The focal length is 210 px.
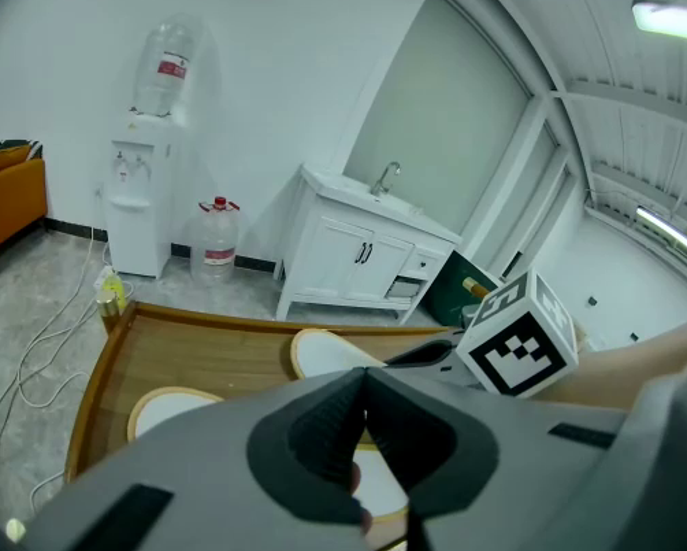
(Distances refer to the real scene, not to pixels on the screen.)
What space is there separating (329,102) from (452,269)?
1.521 m

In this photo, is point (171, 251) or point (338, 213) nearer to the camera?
point (338, 213)

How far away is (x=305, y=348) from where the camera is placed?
26.6 cm

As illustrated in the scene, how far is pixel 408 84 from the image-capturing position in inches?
41.46

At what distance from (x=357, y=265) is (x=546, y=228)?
11.230 feet

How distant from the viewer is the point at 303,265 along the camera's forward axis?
1007mm

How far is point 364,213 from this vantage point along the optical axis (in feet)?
3.040

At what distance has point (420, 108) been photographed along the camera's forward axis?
3.855ft

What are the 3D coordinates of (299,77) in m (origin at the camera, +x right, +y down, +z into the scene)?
(-0.267, -1.079, 0.849)

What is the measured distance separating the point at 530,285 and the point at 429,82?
5.767ft

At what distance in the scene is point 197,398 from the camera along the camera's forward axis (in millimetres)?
161

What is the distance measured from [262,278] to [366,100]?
1.351 metres

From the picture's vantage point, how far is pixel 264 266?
58.17 inches

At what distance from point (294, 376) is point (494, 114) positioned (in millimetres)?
2405

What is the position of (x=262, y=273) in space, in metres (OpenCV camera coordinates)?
(-0.598, -0.012, 1.471)

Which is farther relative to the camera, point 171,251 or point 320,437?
point 171,251

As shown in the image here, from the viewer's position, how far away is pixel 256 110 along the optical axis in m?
0.902

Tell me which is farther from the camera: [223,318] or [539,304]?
[223,318]

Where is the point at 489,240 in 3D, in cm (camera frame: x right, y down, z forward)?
(184.4, -43.4, 222.5)

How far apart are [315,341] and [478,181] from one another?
7.358 feet

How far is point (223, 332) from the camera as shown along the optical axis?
0.814 ft

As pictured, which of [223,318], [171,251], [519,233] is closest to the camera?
[223,318]

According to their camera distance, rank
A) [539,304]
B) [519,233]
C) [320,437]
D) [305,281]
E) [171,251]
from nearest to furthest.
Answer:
[320,437] → [539,304] → [305,281] → [171,251] → [519,233]
